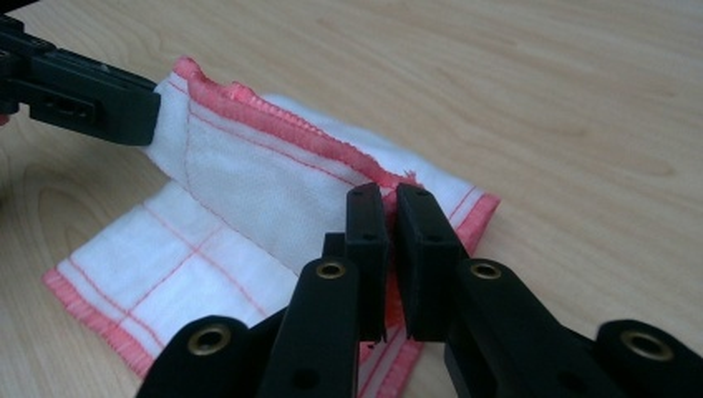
Query: For this image, is the camera closer to the surface at column 353, row 78 or not, when compared with the surface at column 629, row 153?
Result: No.
Query: Need depth of the surface at column 448, row 304 from the camera. Give it in m. Roughly is fine.
Result: 0.08 meters.
Query: How far off is the surface at column 476, row 357 from whoever took this picture (m)? Roughly is fine.
Result: 0.07 meters.
Query: What's the depth to the surface at column 640, row 101 (m)? Roughly is fine.
Result: 0.21 meters.
